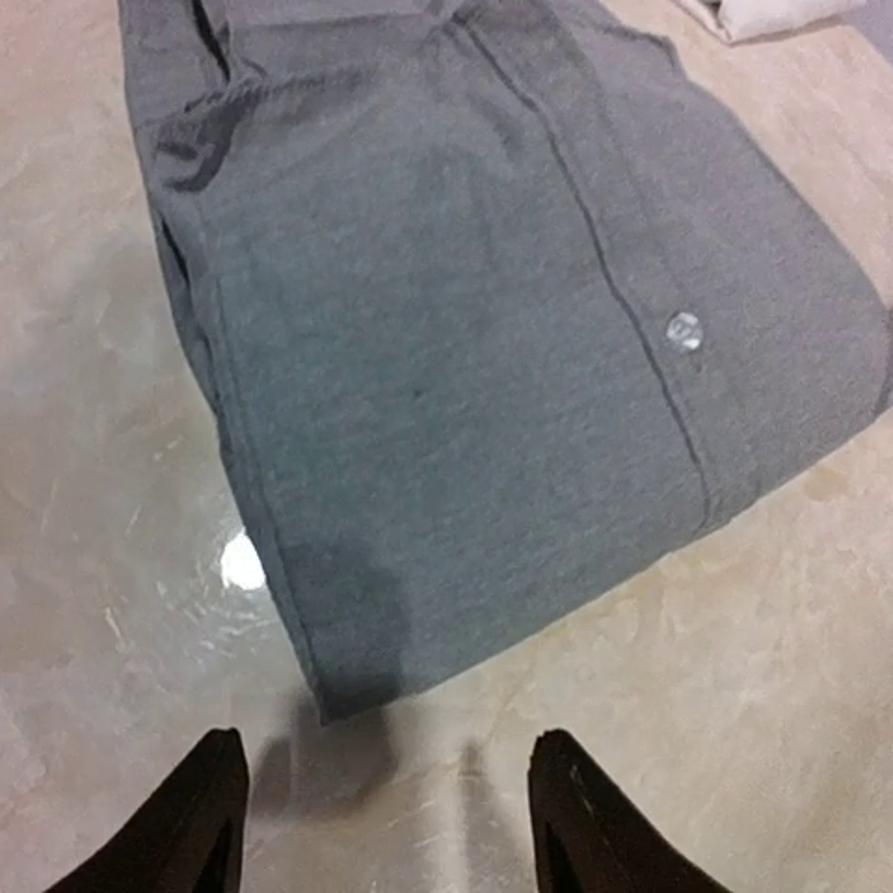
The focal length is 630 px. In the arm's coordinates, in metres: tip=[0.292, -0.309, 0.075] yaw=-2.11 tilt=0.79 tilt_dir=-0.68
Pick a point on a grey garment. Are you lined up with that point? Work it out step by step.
Grey garment: pixel (512, 335)
Spot straight below the gripper: (348, 722)
Error right in the image ≈ 0.039 m
Error up in the image ≈ 0.102 m
Image right, in the arm's axes = (cos(yaw), sin(yaw)) = (cos(-2.11), sin(-2.11)) = (-0.513, -0.858)
Image up, in the arm's axes = (-sin(yaw), cos(yaw)) = (0.858, -0.513)
Move = error right × image right + error up × image up = 0.039 × (-0.513, -0.858) + 0.102 × (0.858, -0.513) = (0.068, -0.086) m
Goal = tip + move = (0.292, -0.309) + (0.068, -0.086) = (0.360, -0.395) m
Length of the move = √(0.068² + (-0.086)²) = 0.110 m
Lined up (within 0.02 m)? 0.110 ≥ 0.02, so no
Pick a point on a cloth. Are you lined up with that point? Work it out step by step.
Cloth: pixel (748, 26)
Spot straight below the gripper: (348, 722)
Error right in the image ≈ 0.240 m
Error up in the image ≈ 0.367 m
Image right, in the arm's axes = (cos(yaw), sin(yaw)) = (cos(-2.11), sin(-2.11)) = (-0.513, -0.858)
Image up, in the arm's axes = (-sin(yaw), cos(yaw)) = (0.858, -0.513)
Move = error right × image right + error up × image up = 0.240 × (-0.513, -0.858) + 0.367 × (0.858, -0.513) = (0.192, -0.394) m
Goal = tip + move = (0.292, -0.309) + (0.192, -0.394) = (0.484, -0.703) m
Length of the move = √(0.192² + (-0.394)²) = 0.438 m
Lined up (within 0.02 m)? 0.438 ≥ 0.02, so no
